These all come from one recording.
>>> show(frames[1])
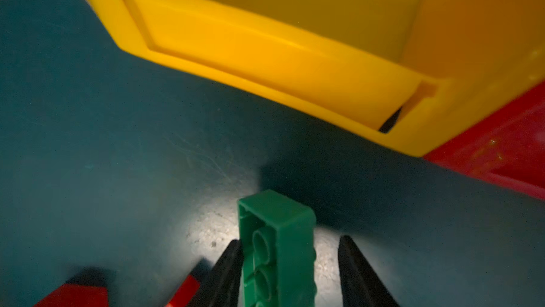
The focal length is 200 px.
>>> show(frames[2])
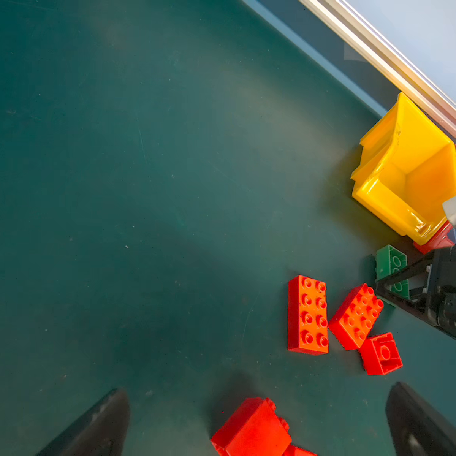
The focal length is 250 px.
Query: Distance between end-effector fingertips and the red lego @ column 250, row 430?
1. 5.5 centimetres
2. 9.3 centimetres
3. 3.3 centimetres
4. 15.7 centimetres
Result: 2.
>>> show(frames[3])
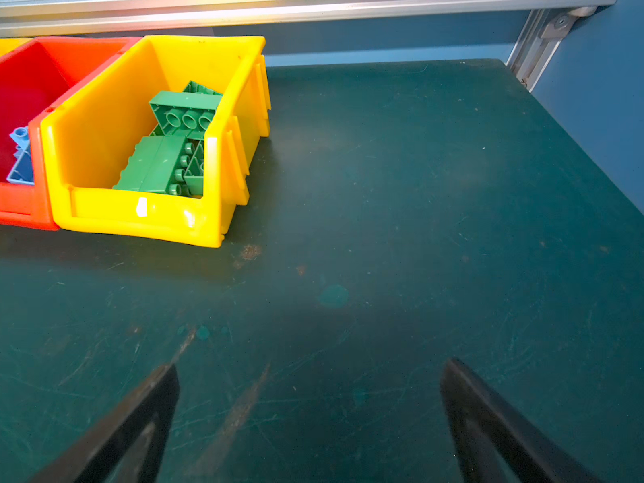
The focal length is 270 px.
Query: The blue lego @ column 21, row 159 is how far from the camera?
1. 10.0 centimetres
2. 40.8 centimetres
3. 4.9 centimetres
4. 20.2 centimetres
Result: 4.
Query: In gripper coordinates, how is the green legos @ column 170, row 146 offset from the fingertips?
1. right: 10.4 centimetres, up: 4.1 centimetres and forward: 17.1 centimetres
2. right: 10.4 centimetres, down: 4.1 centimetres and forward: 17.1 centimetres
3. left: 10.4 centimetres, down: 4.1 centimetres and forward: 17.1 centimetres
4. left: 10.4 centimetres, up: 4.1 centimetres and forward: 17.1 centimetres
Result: 4.
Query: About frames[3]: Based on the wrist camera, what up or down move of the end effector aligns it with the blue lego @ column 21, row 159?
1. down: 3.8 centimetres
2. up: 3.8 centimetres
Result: 2.
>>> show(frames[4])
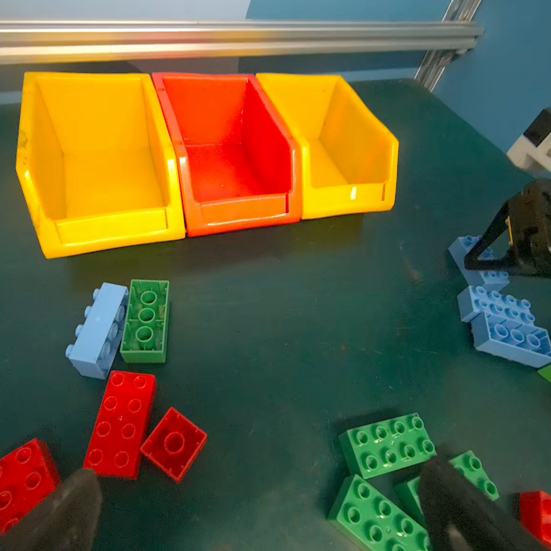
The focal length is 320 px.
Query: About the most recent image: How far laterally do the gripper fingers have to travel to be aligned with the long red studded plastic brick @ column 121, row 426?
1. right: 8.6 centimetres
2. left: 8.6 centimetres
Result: 2.
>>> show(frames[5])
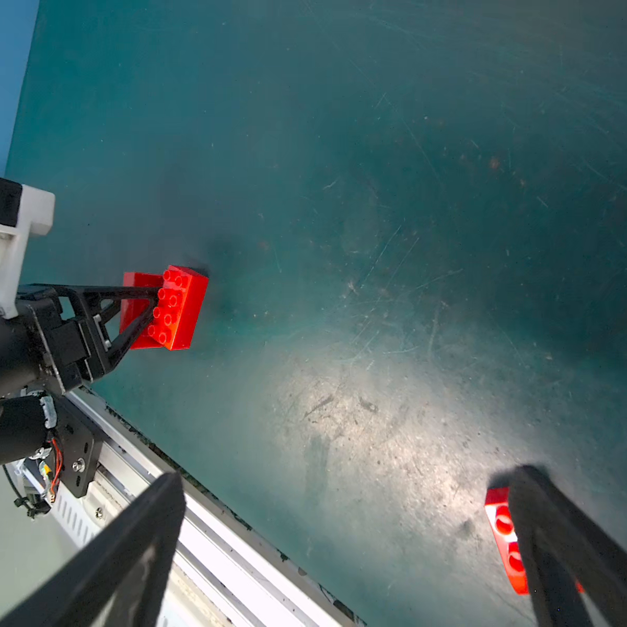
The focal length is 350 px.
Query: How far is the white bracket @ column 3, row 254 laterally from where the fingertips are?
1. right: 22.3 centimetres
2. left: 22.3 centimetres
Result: 2.
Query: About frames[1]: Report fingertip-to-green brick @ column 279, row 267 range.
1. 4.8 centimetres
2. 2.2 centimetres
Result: 2.
